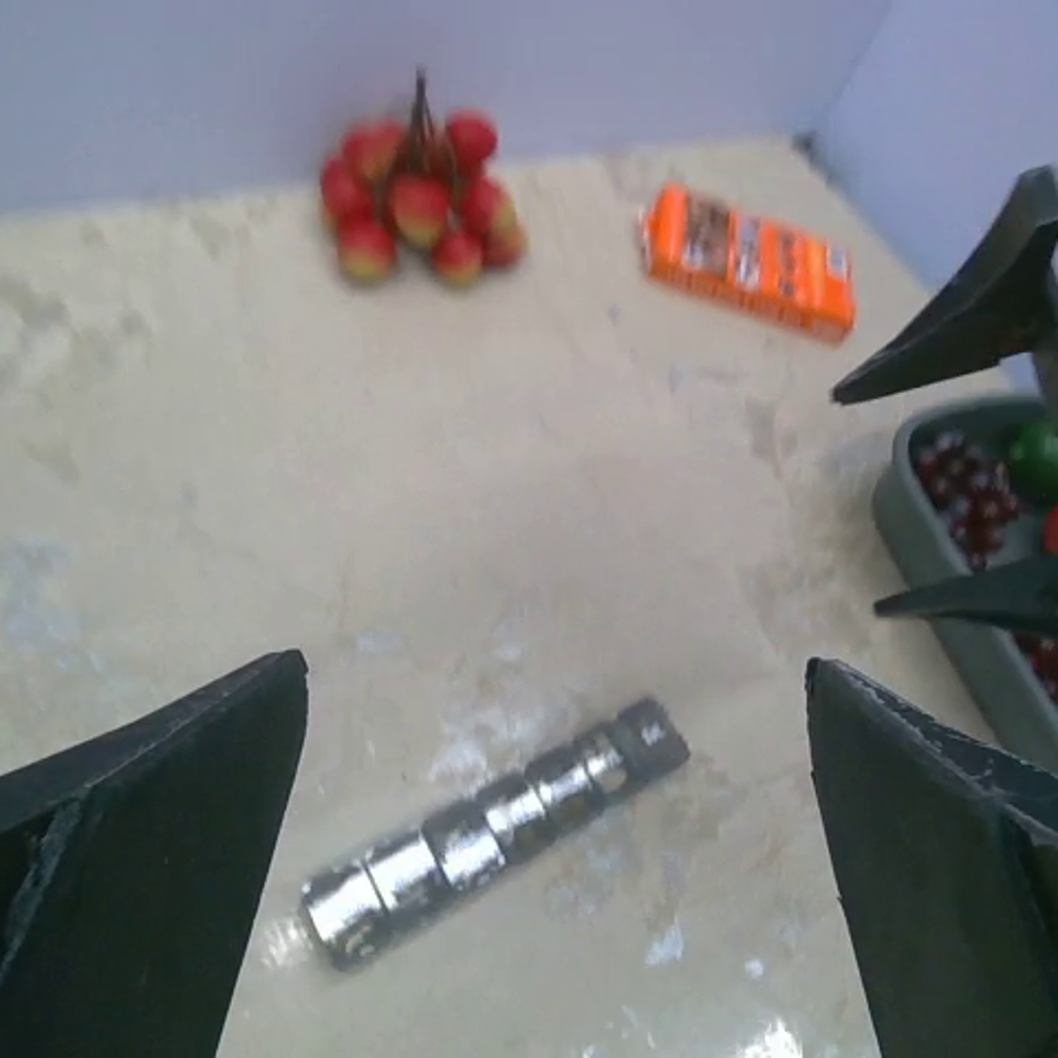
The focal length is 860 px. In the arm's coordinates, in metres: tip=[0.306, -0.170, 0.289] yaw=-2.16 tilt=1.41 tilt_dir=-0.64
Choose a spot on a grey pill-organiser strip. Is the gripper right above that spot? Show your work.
Grey pill-organiser strip: at (362, 904)
Spot straight below the gripper: (388, 919)
Gap right in the picture ≈ -0.012 m
Gap up in the picture ≈ 0.006 m
Picture right, in the arm's axes = (cos(yaw), sin(yaw)) = (cos(-2.16), sin(-2.16)) = (-0.556, -0.831)
Picture up, in the arm's axes = (-sin(yaw), cos(yaw)) = (0.831, -0.556)
Move = gap right * picture right + gap up * picture up = -0.012 * (-0.556, -0.831) + 0.006 * (0.831, -0.556) = (0.012, 0.007) m
Goal = tip + move = (0.306, -0.170) + (0.012, 0.007) = (0.318, -0.163) m
Length of the move = sqrt(0.012^2 + 0.007^2) = 0.014 m
Lined up (within 0.02 m)? 0.014 < 0.02, so yes
